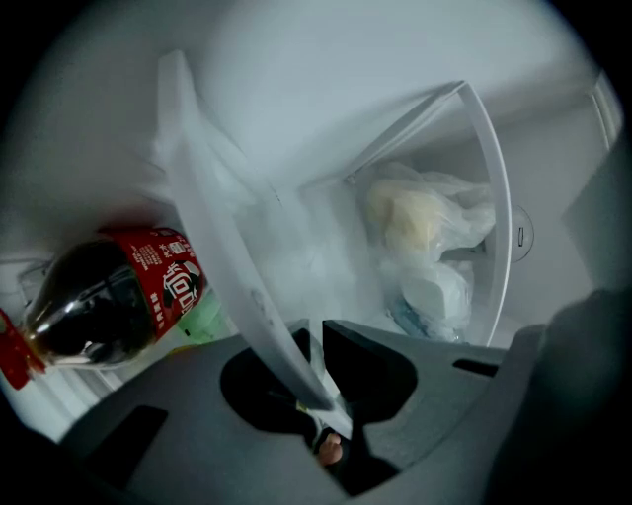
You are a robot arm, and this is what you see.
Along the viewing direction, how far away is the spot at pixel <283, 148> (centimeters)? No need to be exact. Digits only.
12
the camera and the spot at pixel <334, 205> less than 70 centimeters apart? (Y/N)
Y.
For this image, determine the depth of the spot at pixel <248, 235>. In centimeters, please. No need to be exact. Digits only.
30
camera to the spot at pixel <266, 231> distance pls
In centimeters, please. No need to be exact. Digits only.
31
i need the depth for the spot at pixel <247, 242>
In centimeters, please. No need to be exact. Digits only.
30
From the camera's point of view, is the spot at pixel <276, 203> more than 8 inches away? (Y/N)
Y.
